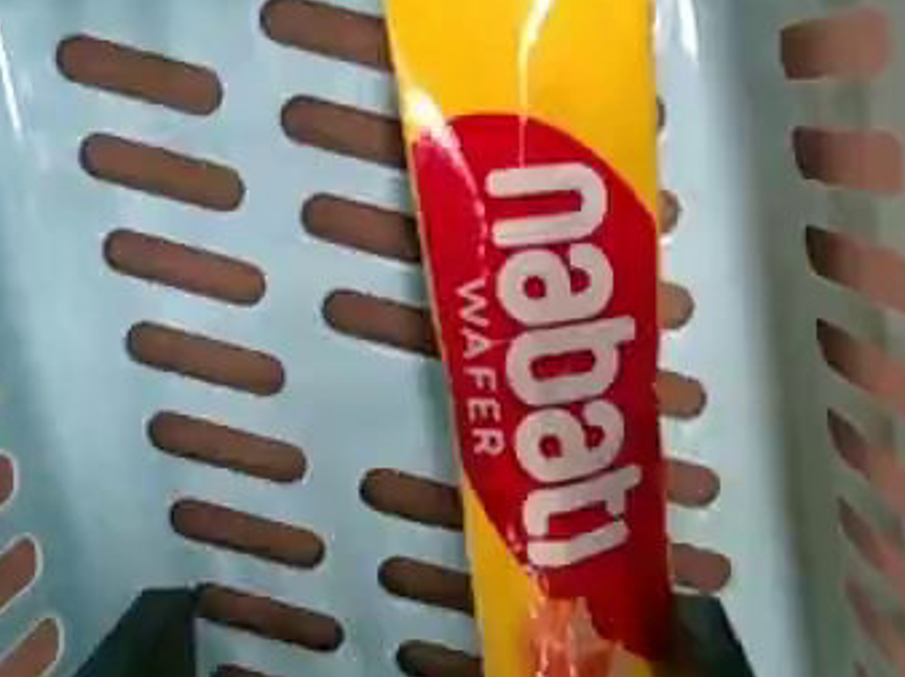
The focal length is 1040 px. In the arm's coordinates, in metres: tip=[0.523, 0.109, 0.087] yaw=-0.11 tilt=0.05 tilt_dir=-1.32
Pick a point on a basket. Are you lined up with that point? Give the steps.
Basket: at (30, 301)
Going straight down, the gripper lands at: (454, 446)
Offset right in the picture ≈ -0.095 m
Offset up in the picture ≈ 0.036 m
Picture right, in the arm's axes = (cos(yaw), sin(yaw)) = (cos(-0.11), sin(-0.11)) = (0.994, -0.110)
Picture up, in the arm's axes = (-sin(yaw), cos(yaw)) = (0.110, 0.994)
Move = offset right × picture right + offset up × picture up = -0.095 × (0.994, -0.110) + 0.036 × (0.110, 0.994) = (-0.090, 0.046) m
Goal = tip + move = (0.523, 0.109) + (-0.090, 0.046) = (0.433, 0.155) m
Distance to move = √((-0.090)² + 0.046²) = 0.101 m
Lined up (within 0.02 m)? 0.101 ≥ 0.02, so no
